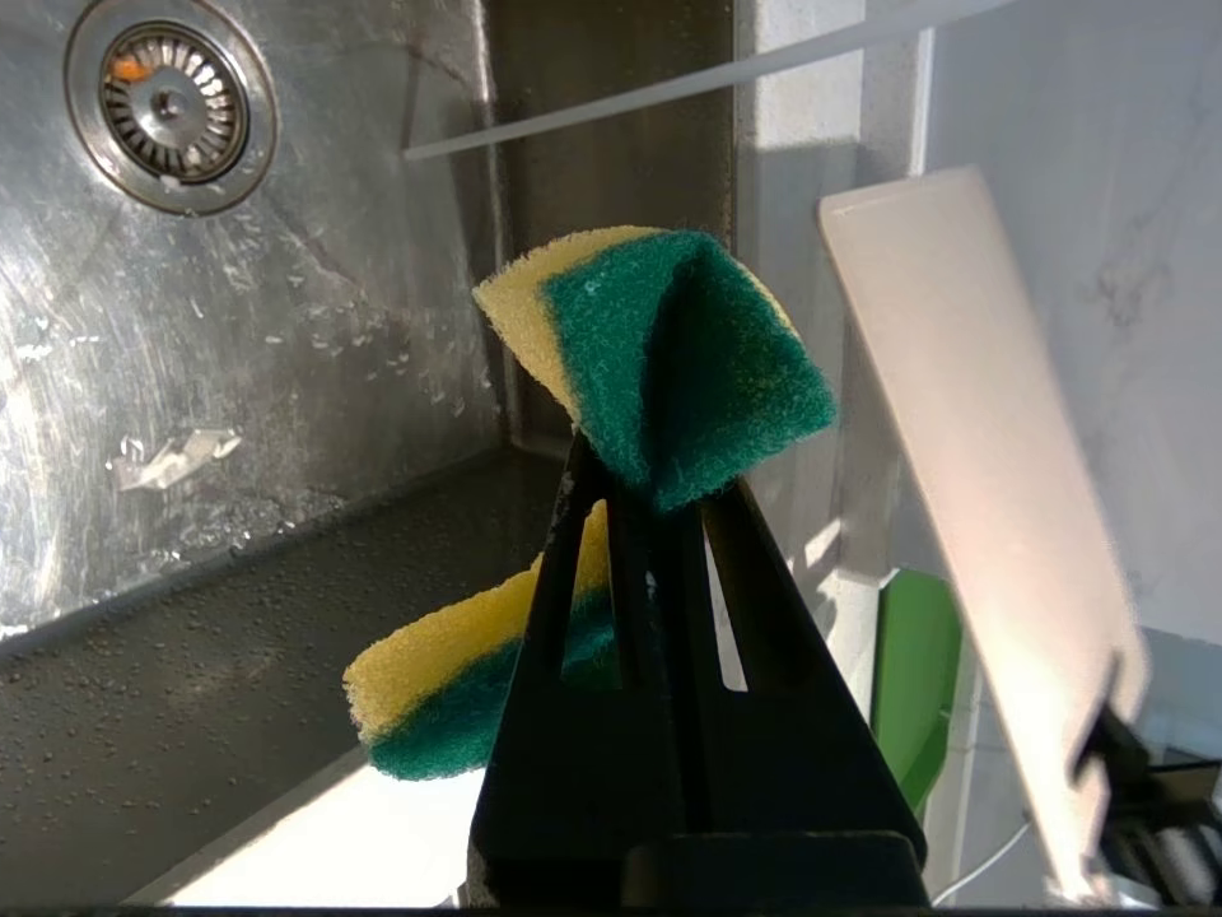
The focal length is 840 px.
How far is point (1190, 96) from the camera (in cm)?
51.5
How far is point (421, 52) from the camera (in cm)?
57.8
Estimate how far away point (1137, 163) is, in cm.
54.1
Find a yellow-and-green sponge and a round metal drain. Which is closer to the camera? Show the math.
Yellow-and-green sponge: at (648, 329), depth ≈ 10.9 cm
Round metal drain: at (167, 78), depth ≈ 45.7 cm
Compare the depths: 10.9 < 45.7
Closer: yellow-and-green sponge
